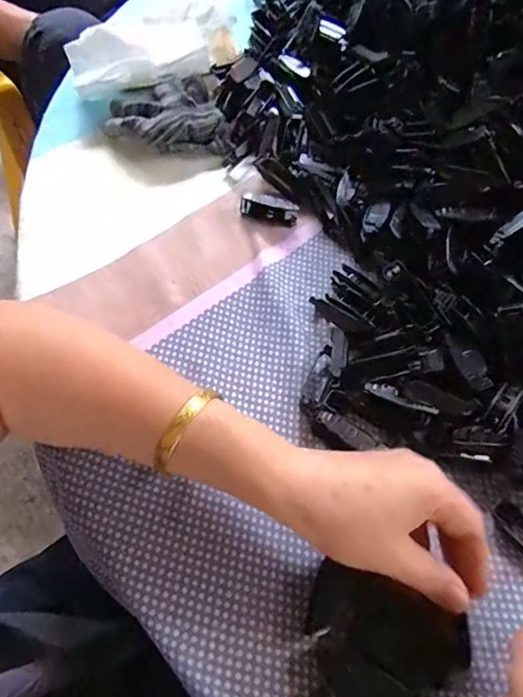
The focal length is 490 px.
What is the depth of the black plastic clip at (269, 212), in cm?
40.7
